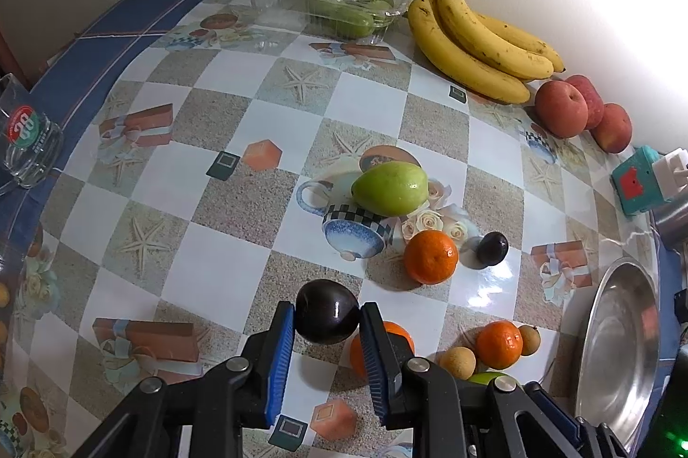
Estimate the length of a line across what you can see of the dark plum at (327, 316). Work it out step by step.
Actual size ≈ 2.8 cm
Opposite edges: (327, 279), (327, 345)
Apparent size = 345 - 279 = 66 px
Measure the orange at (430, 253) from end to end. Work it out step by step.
Actual size ≈ 3.7 cm
Opposite edges: (430, 229), (430, 285)
Apparent size = 285 - 229 = 56 px
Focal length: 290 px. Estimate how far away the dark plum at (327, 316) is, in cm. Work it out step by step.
Distance from the camera = focal length × actual size / apparent size = 290 × 2.8 / 66 = 12.3 cm
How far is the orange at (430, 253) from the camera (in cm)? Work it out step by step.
Distance from the camera = focal length × actual size / apparent size = 290 × 3.7 / 56 = 19.2 cm
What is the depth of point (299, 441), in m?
0.159
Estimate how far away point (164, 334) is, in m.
0.176
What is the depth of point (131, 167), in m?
0.215
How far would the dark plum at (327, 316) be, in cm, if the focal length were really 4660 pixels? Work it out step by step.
Distance from the camera = focal length × actual size / apparent size = 4660 × 2.8 / 66 = 197.7 cm
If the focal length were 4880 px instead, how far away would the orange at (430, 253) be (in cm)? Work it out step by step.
Distance from the camera = focal length × actual size / apparent size = 4880 × 3.7 / 56 = 322.4 cm
